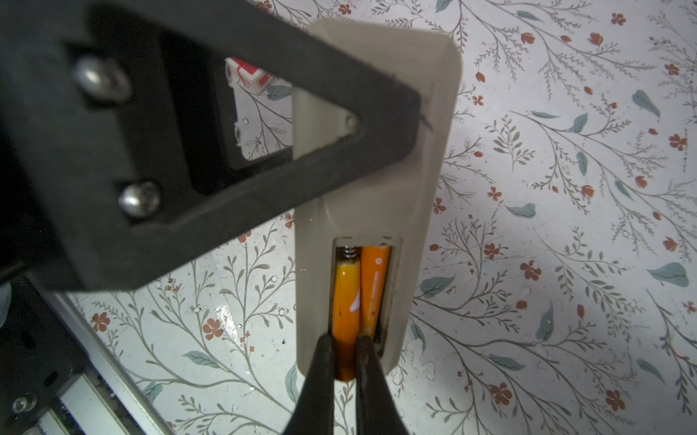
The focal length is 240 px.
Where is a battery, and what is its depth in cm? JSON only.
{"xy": [345, 301], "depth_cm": 8.8}
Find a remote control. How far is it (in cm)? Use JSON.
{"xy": [415, 189], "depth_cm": 7.4}
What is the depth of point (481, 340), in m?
0.198
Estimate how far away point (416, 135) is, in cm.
6.3
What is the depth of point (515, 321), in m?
0.202
